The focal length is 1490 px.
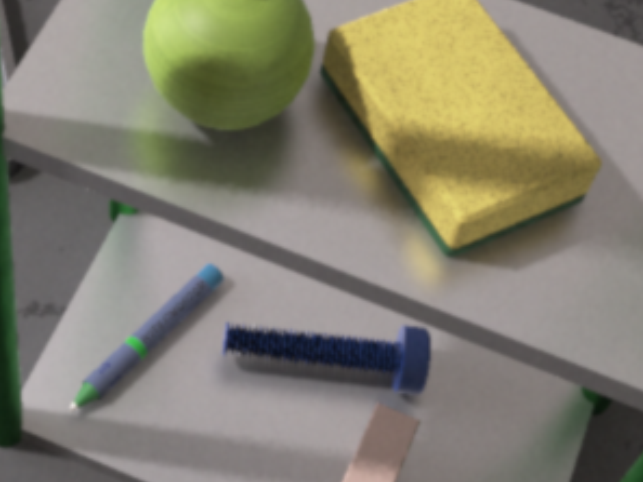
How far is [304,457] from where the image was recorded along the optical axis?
823 millimetres

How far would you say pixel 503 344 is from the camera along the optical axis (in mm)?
569

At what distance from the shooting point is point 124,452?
808 millimetres

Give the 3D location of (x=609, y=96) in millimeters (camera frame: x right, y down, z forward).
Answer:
(119, -60, 634)

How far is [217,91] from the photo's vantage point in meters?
0.556

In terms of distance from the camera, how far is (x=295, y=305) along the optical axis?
0.874m

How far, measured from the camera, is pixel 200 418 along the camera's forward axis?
32.53 inches

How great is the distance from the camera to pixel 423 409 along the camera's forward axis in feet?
2.788

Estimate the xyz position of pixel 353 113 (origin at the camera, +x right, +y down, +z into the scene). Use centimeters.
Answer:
(1.3, -5.1, 60.4)

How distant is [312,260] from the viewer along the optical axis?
22.47 inches

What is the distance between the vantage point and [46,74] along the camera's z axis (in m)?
0.599

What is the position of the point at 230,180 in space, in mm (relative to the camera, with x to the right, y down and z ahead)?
(-36, -24, 584)
